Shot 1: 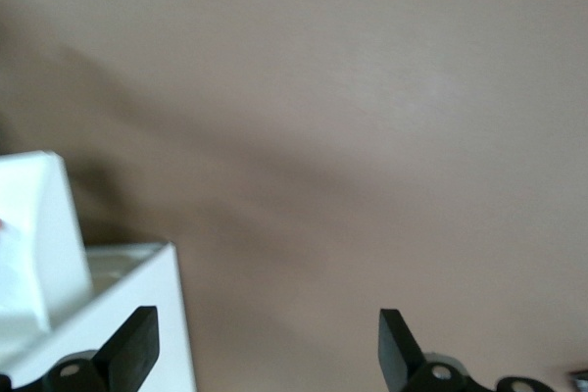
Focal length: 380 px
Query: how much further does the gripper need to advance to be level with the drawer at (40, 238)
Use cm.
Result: That'd be 14.5 centimeters.
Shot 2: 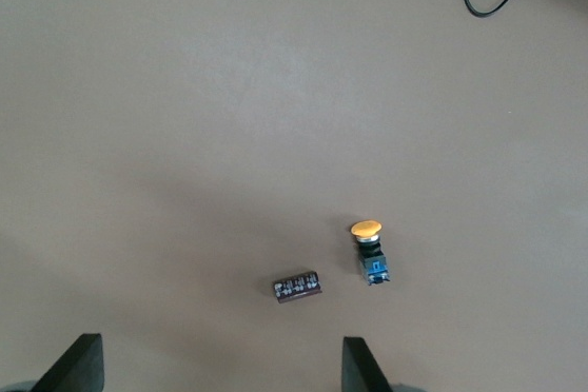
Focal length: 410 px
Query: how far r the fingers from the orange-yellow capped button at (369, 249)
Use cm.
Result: 40.6 centimeters from the fingertips.
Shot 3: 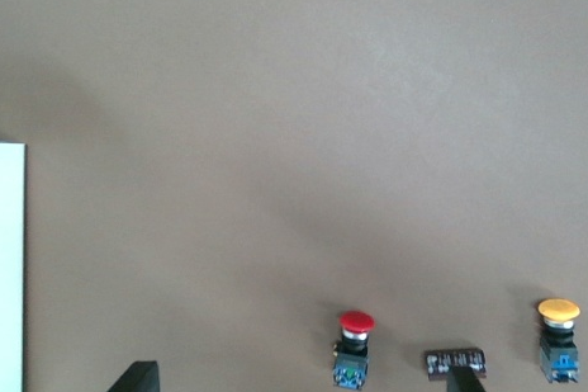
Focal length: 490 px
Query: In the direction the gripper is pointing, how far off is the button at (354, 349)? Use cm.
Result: Around 34.7 centimeters forward.
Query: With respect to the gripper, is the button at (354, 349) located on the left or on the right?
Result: My answer: right.
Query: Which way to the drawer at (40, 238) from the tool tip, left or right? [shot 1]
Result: I'm going with left.
